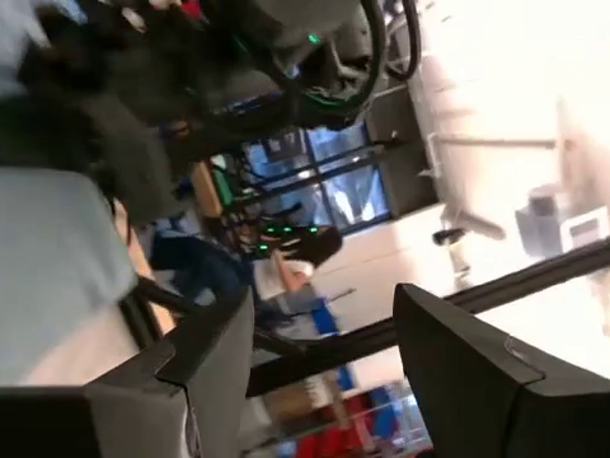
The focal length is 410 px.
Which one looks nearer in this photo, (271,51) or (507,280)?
(271,51)

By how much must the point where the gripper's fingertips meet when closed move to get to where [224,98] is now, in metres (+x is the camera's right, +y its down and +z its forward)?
(-0.051, -0.094, 0.123)

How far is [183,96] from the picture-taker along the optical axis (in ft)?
0.743

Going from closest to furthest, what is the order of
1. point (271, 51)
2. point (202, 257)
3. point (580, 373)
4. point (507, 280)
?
point (580, 373)
point (271, 51)
point (507, 280)
point (202, 257)

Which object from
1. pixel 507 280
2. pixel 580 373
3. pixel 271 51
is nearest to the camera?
pixel 580 373

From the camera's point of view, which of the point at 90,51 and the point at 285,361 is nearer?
the point at 90,51

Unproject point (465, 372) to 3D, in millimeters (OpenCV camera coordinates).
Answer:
(28, 25, 72)

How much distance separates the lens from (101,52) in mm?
209

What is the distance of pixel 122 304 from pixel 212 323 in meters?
0.610

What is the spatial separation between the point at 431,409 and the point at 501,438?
23 mm

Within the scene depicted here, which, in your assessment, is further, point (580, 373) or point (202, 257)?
point (202, 257)

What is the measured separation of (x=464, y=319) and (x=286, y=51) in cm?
16.2

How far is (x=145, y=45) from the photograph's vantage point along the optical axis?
207 mm

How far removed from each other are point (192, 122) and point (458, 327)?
7.85 inches

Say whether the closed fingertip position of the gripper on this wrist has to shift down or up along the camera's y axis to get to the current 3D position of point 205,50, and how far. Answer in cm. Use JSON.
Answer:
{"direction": "up", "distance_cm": 11.6}

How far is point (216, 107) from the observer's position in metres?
0.235

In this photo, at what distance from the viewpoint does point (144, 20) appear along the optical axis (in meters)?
0.201

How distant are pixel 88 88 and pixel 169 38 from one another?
0.052 metres

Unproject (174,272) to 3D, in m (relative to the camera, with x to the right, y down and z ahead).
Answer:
(-0.856, 0.288, 2.654)

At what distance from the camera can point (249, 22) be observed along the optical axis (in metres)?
0.200

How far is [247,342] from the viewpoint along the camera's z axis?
3.67 inches

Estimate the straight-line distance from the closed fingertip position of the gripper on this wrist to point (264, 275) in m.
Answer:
2.554

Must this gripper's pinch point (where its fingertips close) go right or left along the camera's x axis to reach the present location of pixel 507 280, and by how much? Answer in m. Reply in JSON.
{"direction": "right", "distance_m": 0.269}

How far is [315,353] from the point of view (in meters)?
0.649

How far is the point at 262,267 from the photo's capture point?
2650 millimetres

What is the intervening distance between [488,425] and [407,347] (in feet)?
0.101

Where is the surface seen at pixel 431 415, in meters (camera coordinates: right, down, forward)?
(0.026, 0.038, 0.085)
